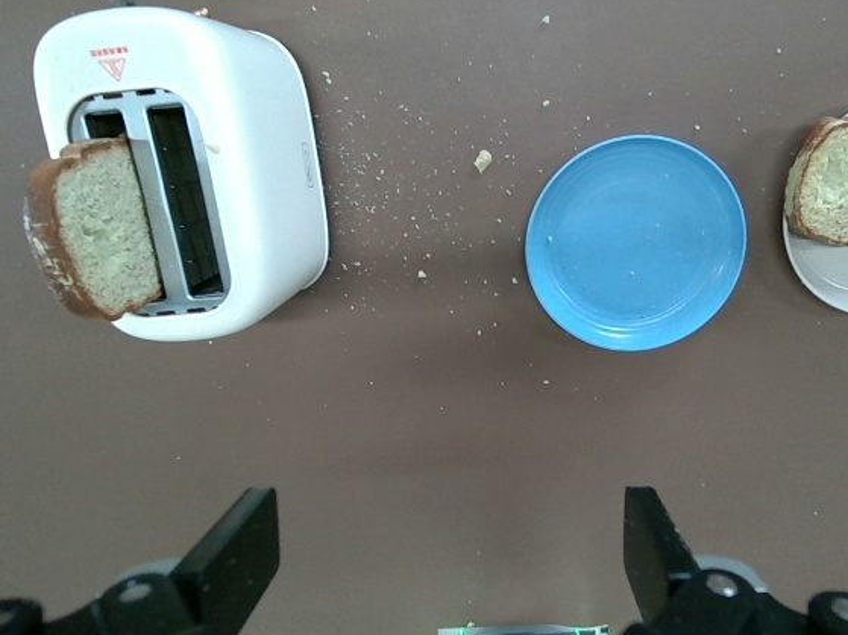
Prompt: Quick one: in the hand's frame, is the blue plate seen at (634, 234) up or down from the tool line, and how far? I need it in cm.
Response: 6.9 centimeters up

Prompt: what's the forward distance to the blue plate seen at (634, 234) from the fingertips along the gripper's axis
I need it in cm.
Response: Approximately 38.5 centimeters

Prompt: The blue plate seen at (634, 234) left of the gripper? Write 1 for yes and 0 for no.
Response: 0

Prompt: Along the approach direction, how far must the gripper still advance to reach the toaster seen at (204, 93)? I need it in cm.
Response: Approximately 21.9 centimeters

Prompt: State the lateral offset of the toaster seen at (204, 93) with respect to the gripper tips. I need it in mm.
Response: 171 millimeters to the left

